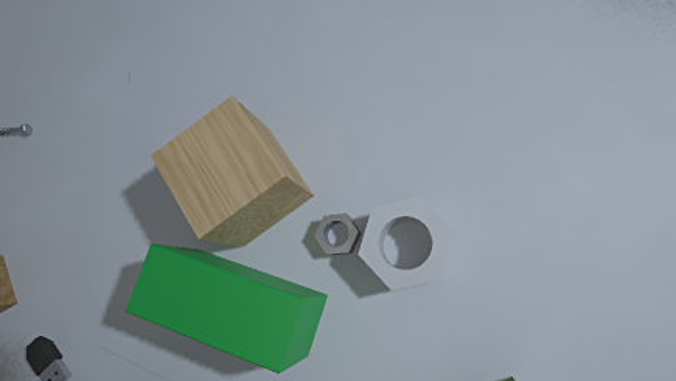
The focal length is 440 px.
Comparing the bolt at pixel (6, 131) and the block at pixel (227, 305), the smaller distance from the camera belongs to the block.
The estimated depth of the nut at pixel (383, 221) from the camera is 20.3 cm.
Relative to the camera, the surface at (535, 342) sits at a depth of 19.7 cm.
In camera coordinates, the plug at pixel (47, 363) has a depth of 24.0 cm.
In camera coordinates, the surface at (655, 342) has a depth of 18.7 cm.
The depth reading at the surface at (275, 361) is 17.8 cm.
